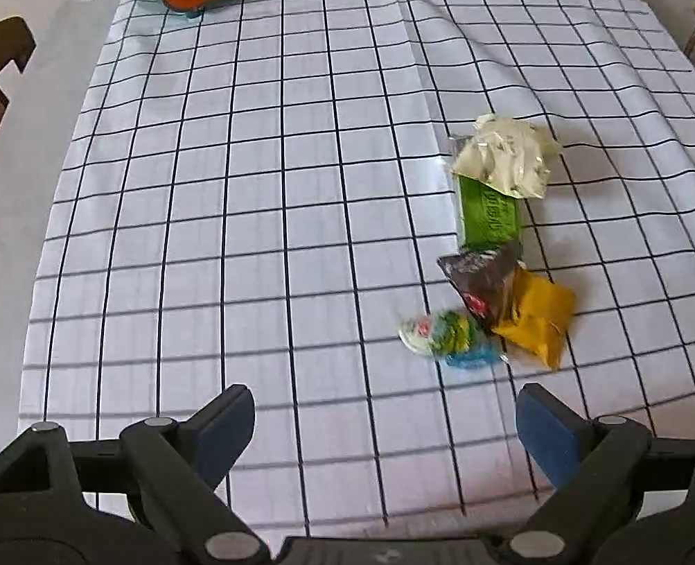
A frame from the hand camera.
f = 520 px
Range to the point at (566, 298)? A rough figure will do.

34cm

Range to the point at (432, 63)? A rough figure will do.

48cm

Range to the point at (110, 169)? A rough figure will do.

43cm

